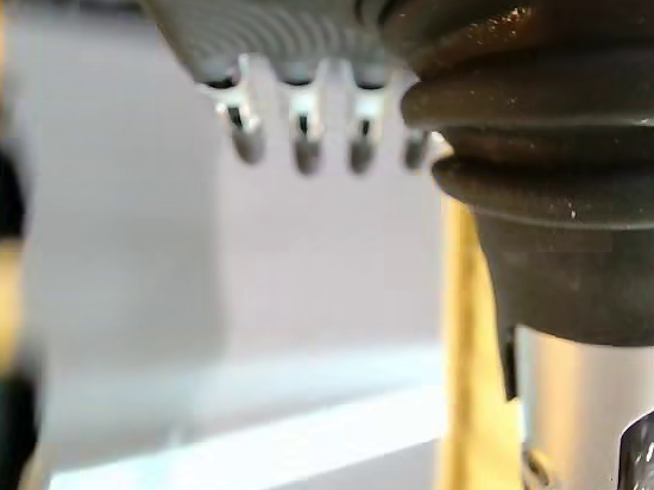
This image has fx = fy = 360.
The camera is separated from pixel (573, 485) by 69 mm.
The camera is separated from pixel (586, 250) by 58 mm.
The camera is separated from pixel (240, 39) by 92 mm.
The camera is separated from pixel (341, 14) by 79 mm.
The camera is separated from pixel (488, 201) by 65 mm.
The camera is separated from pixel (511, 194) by 61 mm.
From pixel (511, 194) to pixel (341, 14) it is 54 mm.
